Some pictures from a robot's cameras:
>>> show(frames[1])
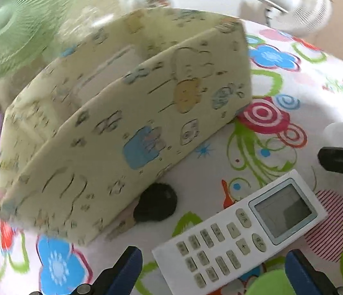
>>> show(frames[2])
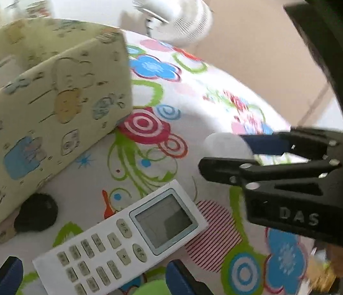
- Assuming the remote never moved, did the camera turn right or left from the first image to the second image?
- right
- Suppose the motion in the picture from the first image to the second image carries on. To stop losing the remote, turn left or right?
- left
